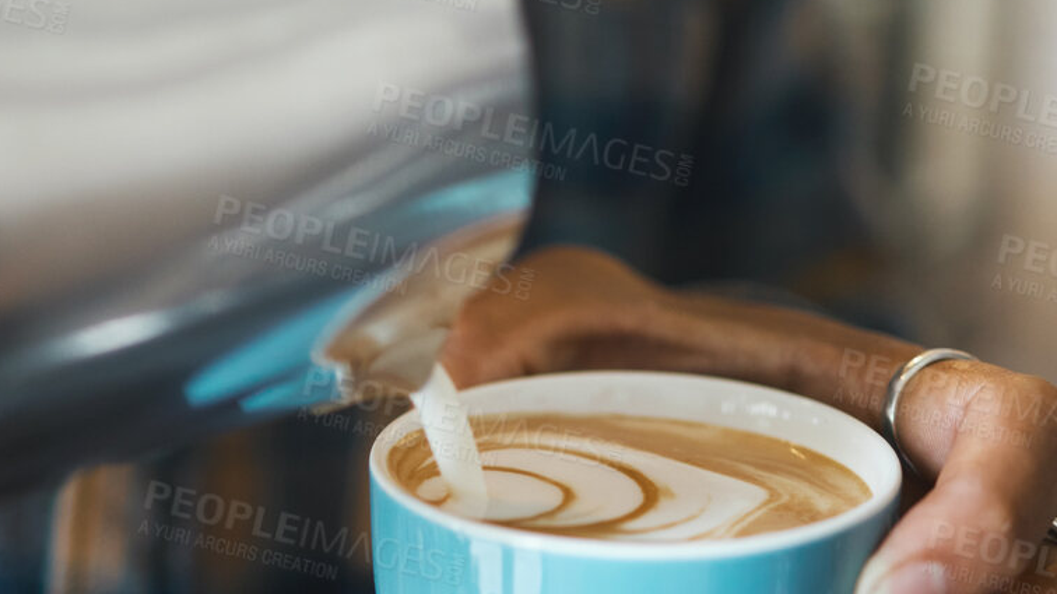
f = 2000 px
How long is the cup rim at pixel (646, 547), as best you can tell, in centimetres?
I'd guess 8.5 centimetres.
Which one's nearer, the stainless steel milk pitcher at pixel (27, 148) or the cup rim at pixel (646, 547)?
The stainless steel milk pitcher sits closer.
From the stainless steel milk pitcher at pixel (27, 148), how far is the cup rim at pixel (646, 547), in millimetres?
124 millimetres
